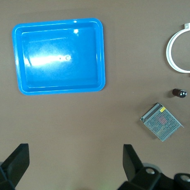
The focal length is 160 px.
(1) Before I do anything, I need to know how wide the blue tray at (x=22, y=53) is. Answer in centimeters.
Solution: 33
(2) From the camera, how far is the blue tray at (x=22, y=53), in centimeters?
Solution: 62
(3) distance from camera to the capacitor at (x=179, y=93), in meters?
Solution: 0.58
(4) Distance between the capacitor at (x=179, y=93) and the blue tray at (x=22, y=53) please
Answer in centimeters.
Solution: 61
